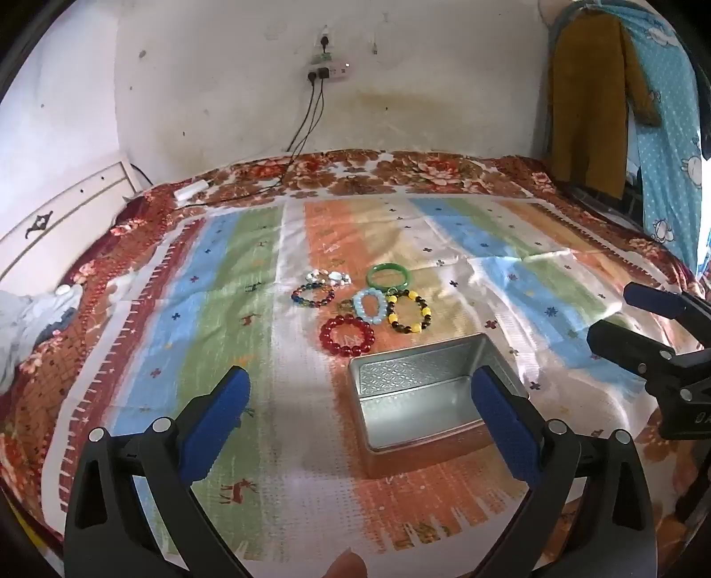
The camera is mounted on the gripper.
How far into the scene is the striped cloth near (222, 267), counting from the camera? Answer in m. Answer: 0.480 meters.
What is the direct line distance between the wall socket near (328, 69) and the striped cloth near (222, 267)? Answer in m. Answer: 0.847 meters.
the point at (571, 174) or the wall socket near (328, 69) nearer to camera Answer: The wall socket near (328, 69).
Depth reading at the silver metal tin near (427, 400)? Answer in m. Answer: 0.263 meters.
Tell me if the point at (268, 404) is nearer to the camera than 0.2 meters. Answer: No.
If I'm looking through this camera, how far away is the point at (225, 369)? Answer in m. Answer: 0.288 meters.
